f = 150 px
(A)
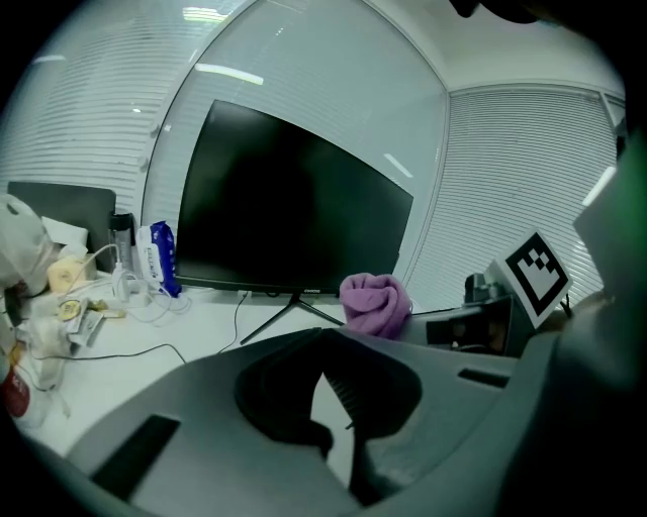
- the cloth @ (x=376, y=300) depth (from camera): 13.0 centimetres
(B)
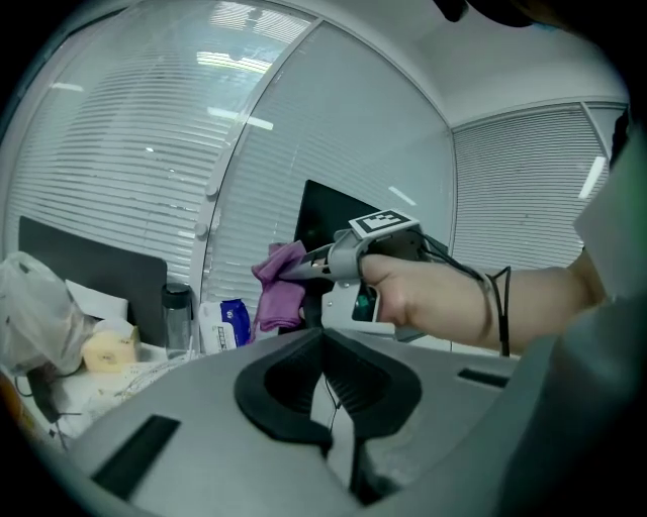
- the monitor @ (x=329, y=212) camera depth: 27.7 centimetres
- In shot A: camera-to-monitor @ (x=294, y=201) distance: 30.5 centimetres
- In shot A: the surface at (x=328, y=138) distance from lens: 45.1 centimetres
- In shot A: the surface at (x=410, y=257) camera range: 92.0 centimetres
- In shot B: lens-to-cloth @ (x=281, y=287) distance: 20.3 centimetres
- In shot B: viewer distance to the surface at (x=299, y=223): 25.6 centimetres
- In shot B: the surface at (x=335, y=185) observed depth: 47.2 centimetres
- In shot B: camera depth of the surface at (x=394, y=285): 12.3 centimetres
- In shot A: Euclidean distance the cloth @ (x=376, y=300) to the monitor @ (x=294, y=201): 25.8 centimetres
